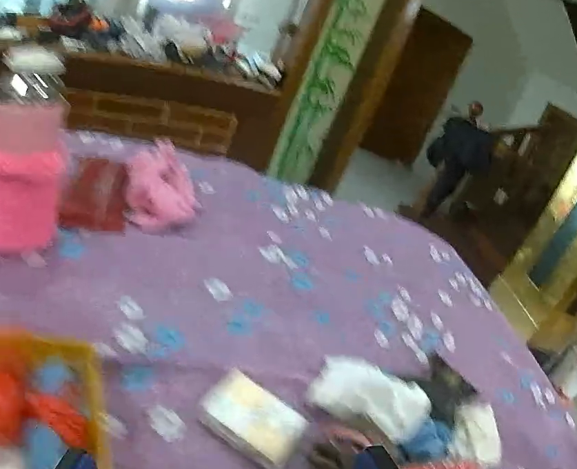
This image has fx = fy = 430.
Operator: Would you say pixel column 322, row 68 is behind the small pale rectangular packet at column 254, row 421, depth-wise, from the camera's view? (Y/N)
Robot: Y
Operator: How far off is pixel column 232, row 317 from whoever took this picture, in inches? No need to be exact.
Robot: 15 in
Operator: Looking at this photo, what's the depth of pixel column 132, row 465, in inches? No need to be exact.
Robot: 9 in
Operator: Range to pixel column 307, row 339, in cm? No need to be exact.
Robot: 40 cm
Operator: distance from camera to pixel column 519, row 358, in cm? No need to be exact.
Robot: 58 cm
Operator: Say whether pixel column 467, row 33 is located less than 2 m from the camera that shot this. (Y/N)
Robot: N
